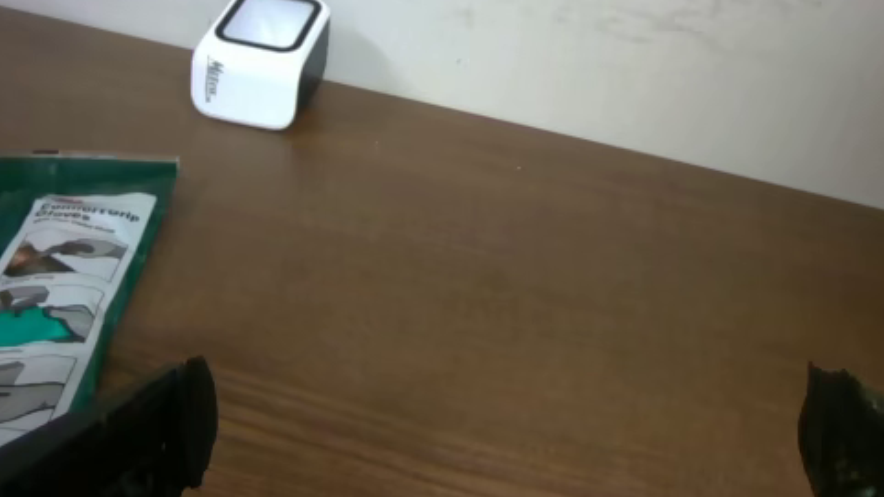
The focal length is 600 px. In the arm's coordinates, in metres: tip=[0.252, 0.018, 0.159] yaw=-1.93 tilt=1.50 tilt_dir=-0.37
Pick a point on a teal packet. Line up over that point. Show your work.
Teal packet: at (35, 222)
Where the gripper would land: below the image
Error right in the image: about -0.239 m
Error up in the image: about 0.215 m
Image right, in the arm's axes = (cos(yaw), sin(yaw)) = (cos(-1.93), sin(-1.93)) = (-0.352, -0.936)
Image up, in the arm's axes = (-sin(yaw), cos(yaw)) = (0.936, -0.352)
Move = error right * image right + error up * image up = -0.239 * (-0.352, -0.936) + 0.215 * (0.936, -0.352) = (0.285, 0.148) m
Goal = tip + move = (0.252, 0.018) + (0.285, 0.148) = (0.537, 0.166) m
Distance to move = sqrt(0.285^2 + 0.148^2) = 0.321 m
Lined up before the move (within 0.02 m)? 0.321 >= 0.02, so no
